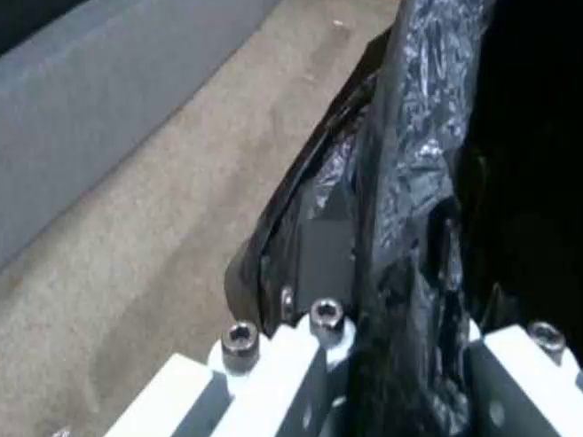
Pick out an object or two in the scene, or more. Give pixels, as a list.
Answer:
- trash bin [427, 70]

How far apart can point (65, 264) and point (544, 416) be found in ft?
1.917

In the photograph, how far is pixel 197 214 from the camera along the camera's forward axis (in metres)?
0.627

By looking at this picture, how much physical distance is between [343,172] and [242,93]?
691 millimetres

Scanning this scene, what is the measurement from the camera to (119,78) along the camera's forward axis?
23.08 inches

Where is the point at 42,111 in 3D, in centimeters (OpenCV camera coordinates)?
(-27.5, -8.9, 49.6)

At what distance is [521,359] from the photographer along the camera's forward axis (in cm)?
7.7

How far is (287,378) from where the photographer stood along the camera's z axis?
3.15 inches

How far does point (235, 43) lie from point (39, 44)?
399mm

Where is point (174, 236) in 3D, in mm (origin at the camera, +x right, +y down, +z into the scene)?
(-157, 18, 602)

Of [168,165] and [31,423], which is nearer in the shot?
[31,423]

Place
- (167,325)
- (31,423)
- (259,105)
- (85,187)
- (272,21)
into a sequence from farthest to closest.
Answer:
(272,21) → (259,105) → (85,187) → (167,325) → (31,423)

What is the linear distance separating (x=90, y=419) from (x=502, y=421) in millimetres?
477

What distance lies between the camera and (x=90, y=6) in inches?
20.90

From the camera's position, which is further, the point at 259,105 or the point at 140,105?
the point at 259,105

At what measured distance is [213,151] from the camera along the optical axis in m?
0.699

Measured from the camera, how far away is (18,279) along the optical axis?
1.752 ft

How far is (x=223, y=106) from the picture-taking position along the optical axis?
756 millimetres
